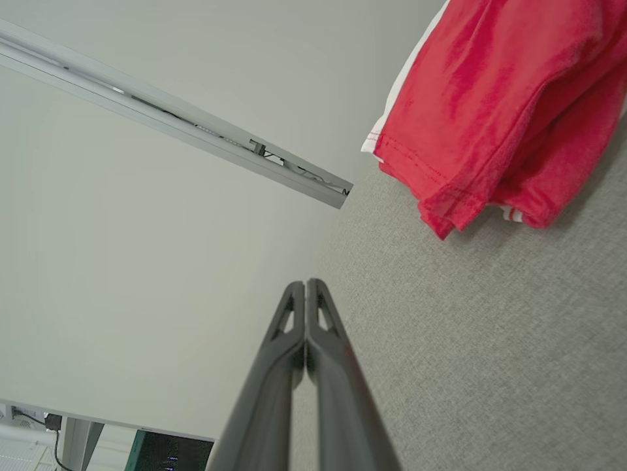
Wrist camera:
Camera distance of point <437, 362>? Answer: Close to 190 millimetres.
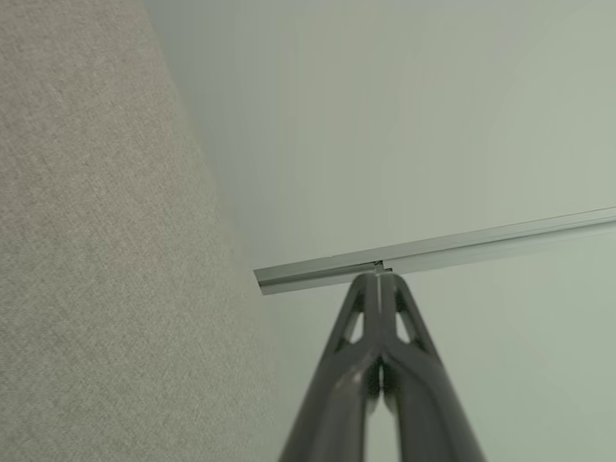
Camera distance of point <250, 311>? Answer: Close to 420 millimetres.
